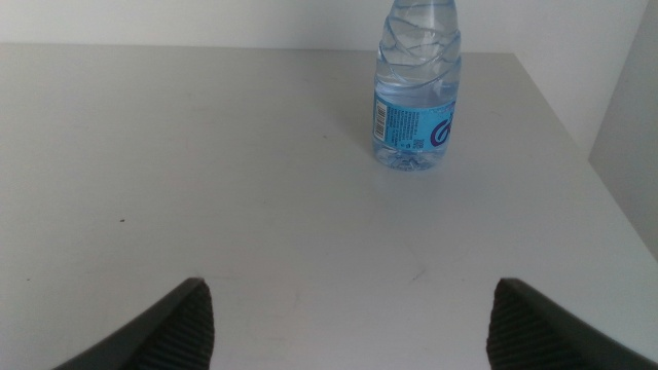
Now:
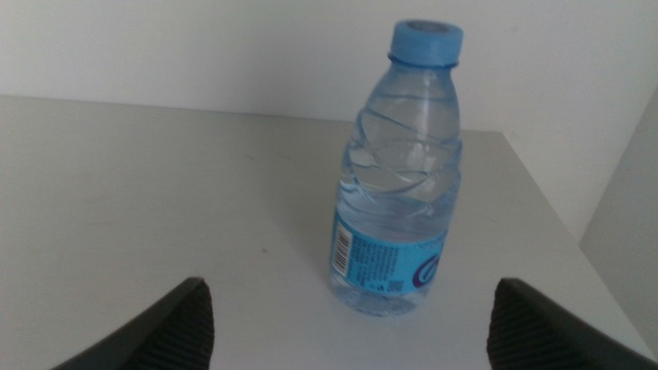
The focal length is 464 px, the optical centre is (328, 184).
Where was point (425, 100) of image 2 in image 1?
[431, 5]
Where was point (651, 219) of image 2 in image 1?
[644, 118]
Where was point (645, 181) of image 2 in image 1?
[640, 86]
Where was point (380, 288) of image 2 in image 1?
[408, 146]
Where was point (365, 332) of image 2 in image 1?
[398, 180]
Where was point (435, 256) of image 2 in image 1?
[446, 121]
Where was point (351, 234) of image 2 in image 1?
[385, 106]
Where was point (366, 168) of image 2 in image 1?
[394, 55]
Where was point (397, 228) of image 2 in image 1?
[417, 96]
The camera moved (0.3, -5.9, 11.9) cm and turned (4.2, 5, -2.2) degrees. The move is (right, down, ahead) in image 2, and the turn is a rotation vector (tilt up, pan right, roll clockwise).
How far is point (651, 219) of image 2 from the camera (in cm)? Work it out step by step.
Same point in image 1: (644, 118)
Lens distortion: small
Corrected for the turn = (644, 118) rotated by (-4.2, -5, 2.2) degrees = (588, 166)
Disparity in x = 588 − 651 = -63 px
Pixels from centre = 588 − 328 = 260 px
Depth = (focal length × move right − pixels from centre × move ahead) / disparity = (464 × 0.3 − 260 × 11.9) / (-63) = (139.2 − 3094) / (-63) = -2954.8 / (-63) = 46.9 cm
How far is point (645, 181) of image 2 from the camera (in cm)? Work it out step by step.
Same point in image 1: (640, 86)
Lens distortion: small
Corrected for the turn = (640, 86) rotated by (-4.2, -5, 2.2) degrees = (584, 136)
Disparity in x = 584 − 645 = -61 px
Pixels from centre = 584 − 328 = 256 px
Depth = (focal length × move right − pixels from centre × move ahead) / disparity = (464 × 0.3 − 256 × 11.9) / (-61) = (139.2 − 3046.4) / (-61) = -2907.2 / (-61) = 47.7 cm
